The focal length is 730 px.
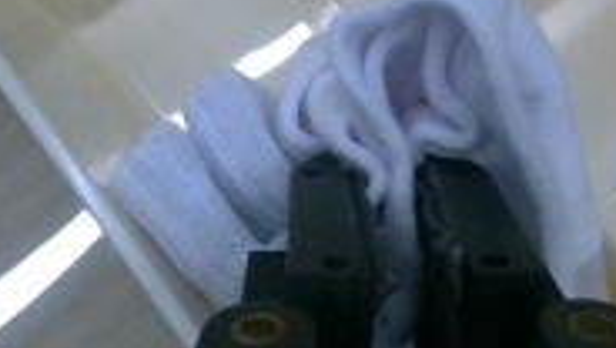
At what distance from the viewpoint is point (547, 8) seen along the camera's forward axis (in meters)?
0.173

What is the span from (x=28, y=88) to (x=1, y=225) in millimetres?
87

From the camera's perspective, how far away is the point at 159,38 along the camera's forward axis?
17.3cm

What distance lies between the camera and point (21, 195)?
17.3 centimetres

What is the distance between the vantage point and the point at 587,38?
17.2 centimetres

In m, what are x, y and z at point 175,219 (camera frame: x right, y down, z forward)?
(-0.016, 0.006, 0.091)

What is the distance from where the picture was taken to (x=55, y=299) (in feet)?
0.562

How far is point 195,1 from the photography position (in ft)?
0.570

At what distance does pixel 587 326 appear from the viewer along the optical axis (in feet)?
0.227

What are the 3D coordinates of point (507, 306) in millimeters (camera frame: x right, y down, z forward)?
(20, 13, 74)

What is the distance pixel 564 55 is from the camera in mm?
172

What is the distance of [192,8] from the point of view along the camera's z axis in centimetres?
17.4

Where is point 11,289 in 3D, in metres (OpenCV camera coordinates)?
(-0.069, 0.027, 0.172)
